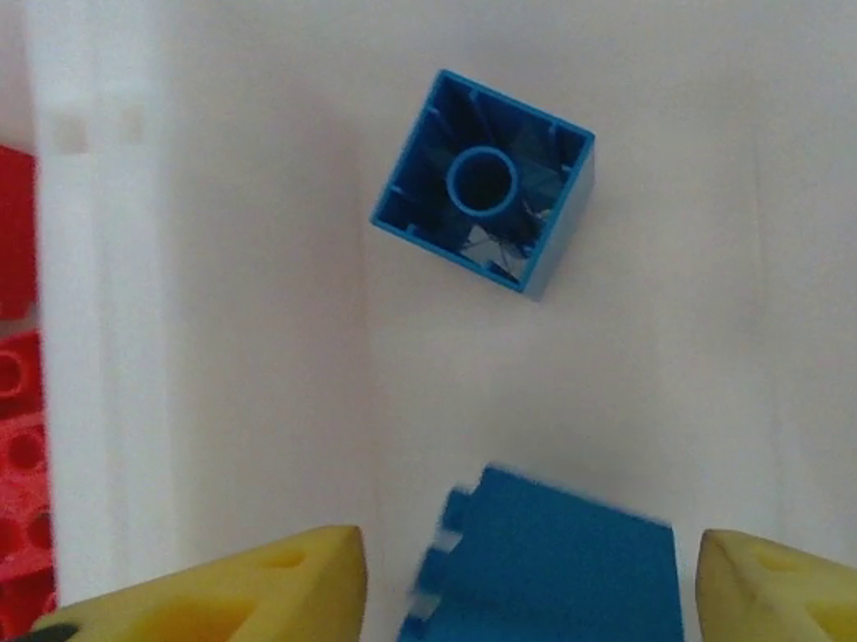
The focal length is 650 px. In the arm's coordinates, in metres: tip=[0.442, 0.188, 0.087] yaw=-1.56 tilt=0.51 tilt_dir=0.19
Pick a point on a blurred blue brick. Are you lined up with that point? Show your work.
Blurred blue brick: pixel (553, 609)
Spot straight below the gripper: (558, 475)
Error right in the image ≈ 0.003 m
Error up in the image ≈ -0.010 m
Image right, in the arm's axes = (cos(yaw), sin(yaw)) = (cos(-1.56), sin(-1.56)) = (0.011, -1.000)
Image up, in the arm's axes = (-sin(yaw), cos(yaw)) = (1.000, 0.011)
Move = error right × image right + error up × image up = 0.003 × (0.011, -1.000) + (-0.010) × (1.000, 0.011) = (-0.010, -0.003) m
Target = tip + move = (0.442, 0.188) + (-0.010, -0.003) = (0.432, 0.185) m
Length of the move = √((-0.010)² + (-0.003)²) = 0.010 m
Lined up (within 0.02 m)? 0.010 < 0.02, so yes
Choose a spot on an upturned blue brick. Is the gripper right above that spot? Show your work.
Upturned blue brick: pixel (481, 180)
Spot straight below the gripper: (558, 475)
Error right in the image ≈ -0.013 m
Error up in the image ≈ 0.064 m
Image right, in the arm's axes = (cos(yaw), sin(yaw)) = (cos(-1.56), sin(-1.56)) = (0.011, -1.000)
Image up, in the arm's axes = (-sin(yaw), cos(yaw)) = (1.000, 0.011)
Move = error right × image right + error up × image up = -0.013 × (0.011, -1.000) + 0.064 × (1.000, 0.011) = (0.064, 0.014) m
Target = tip + move = (0.442, 0.188) + (0.064, 0.014) = (0.506, 0.202) m
Length of the move = √(0.064² + 0.014²) = 0.066 m
Lined up (within 0.02 m)? 0.066 ≥ 0.02, so no
